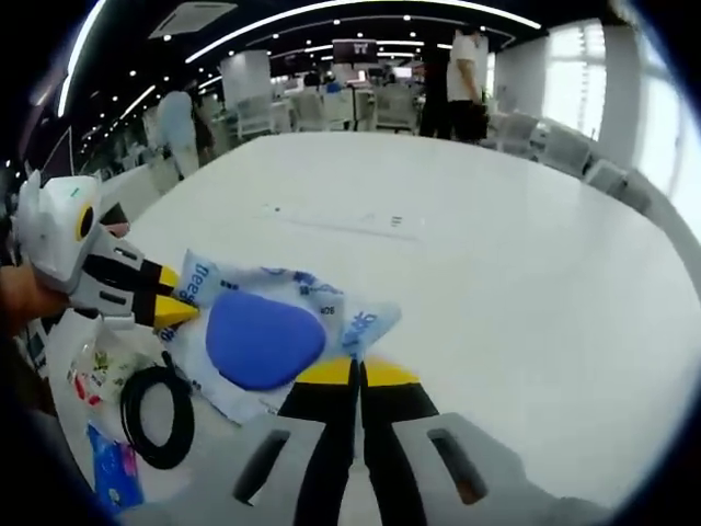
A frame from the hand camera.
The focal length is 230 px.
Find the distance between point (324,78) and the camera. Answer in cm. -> Roughly 278.8 centimetres from the viewpoint.
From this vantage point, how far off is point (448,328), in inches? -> Depth: 7.9 inches.
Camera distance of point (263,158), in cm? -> About 61.8 centimetres.
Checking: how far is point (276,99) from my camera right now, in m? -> Roughly 2.093 metres.
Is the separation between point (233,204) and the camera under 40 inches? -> yes
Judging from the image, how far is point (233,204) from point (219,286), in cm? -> Around 28.1 centimetres, point to point.
